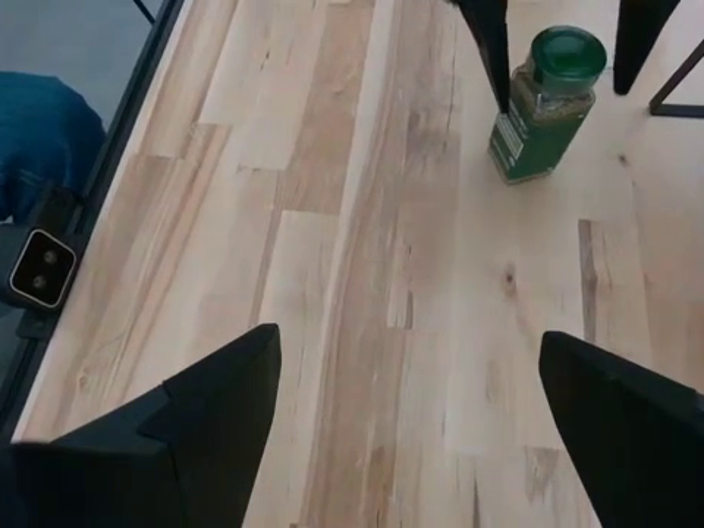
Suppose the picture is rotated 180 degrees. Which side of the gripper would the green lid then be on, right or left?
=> left
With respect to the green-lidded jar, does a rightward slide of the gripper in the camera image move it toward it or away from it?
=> toward it
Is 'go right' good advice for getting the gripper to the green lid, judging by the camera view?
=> yes
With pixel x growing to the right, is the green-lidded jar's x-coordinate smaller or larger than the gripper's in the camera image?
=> larger
